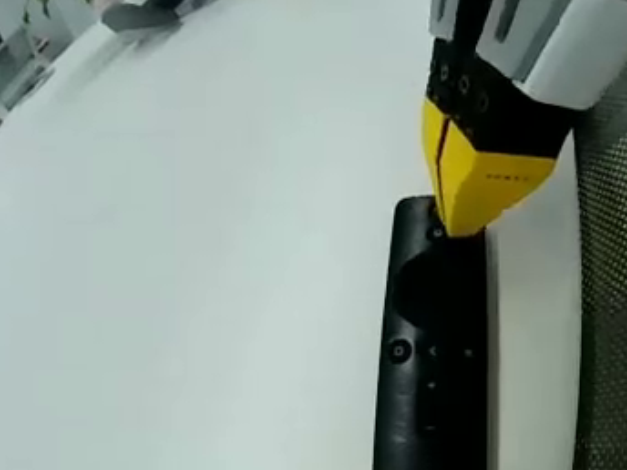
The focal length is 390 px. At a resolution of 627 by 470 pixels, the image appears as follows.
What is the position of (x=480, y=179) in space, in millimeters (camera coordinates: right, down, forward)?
(45, -17, 99)

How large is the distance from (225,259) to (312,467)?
10.6 cm

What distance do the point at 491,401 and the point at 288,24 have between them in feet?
1.151

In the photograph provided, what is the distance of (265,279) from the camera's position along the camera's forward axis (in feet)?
0.576

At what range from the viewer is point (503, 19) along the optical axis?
0.068 meters

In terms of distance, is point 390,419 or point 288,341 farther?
point 288,341

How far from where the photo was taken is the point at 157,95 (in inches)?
12.93

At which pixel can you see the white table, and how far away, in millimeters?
(159, 306), 189 millimeters

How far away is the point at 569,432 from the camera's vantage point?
0.099m

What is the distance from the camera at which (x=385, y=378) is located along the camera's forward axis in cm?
11.4

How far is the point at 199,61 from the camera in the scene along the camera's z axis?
341 millimetres

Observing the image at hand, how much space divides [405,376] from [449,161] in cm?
6.8

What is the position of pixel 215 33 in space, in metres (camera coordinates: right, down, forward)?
(-0.121, -0.221, 0.376)

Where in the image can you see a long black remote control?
[429, 398]

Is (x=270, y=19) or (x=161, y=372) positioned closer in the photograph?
(x=161, y=372)

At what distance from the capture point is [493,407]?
0.374 feet

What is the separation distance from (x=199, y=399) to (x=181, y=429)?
0.017m

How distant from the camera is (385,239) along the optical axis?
16.7 cm

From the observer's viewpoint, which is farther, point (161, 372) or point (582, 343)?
point (161, 372)
